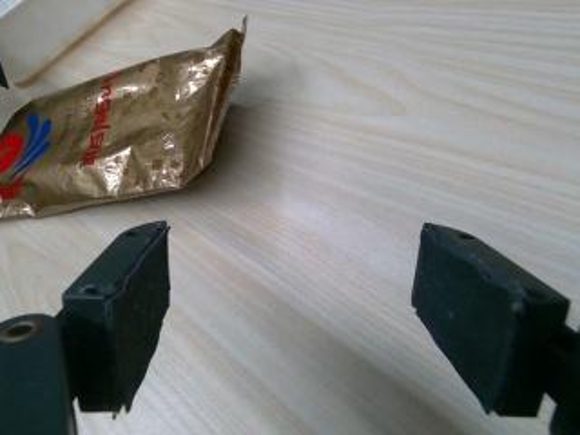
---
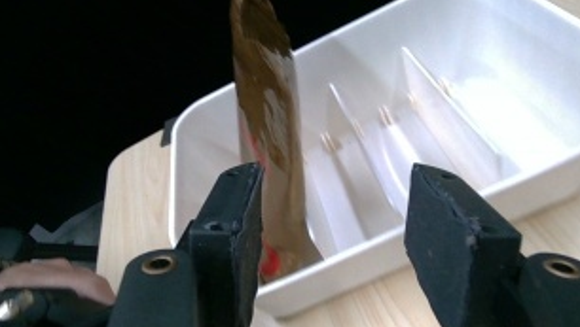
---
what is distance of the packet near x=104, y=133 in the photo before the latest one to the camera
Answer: Depth: 20.1cm.
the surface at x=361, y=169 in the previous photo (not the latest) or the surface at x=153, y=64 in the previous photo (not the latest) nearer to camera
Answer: That would be the surface at x=361, y=169 in the previous photo (not the latest).
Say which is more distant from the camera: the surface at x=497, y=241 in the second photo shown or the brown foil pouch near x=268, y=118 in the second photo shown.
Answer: Looks like the brown foil pouch near x=268, y=118 in the second photo shown.
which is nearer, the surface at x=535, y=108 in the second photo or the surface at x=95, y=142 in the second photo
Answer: The surface at x=535, y=108 in the second photo is closer.
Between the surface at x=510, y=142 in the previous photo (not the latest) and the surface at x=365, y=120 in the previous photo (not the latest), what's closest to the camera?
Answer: The surface at x=510, y=142 in the previous photo (not the latest), it seems.
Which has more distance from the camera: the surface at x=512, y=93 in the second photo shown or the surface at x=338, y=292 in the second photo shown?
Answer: The surface at x=512, y=93 in the second photo shown is deeper.
